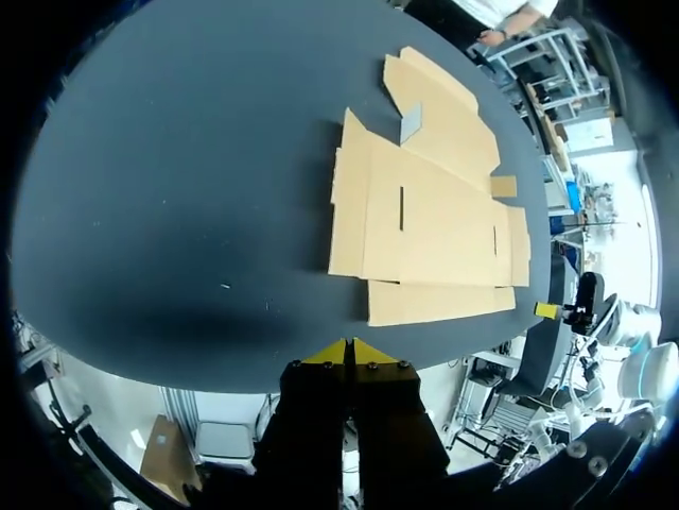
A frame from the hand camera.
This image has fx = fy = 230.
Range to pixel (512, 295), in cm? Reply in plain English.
Approximately 28.7 centimetres.
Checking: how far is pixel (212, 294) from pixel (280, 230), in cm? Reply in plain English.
It comes to 6.8 centimetres.
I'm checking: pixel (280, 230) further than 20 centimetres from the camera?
No.
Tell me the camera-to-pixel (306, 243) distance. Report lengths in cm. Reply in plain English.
About 16.5 centimetres from the camera.
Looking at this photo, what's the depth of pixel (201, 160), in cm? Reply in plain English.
That's 12.6 centimetres.
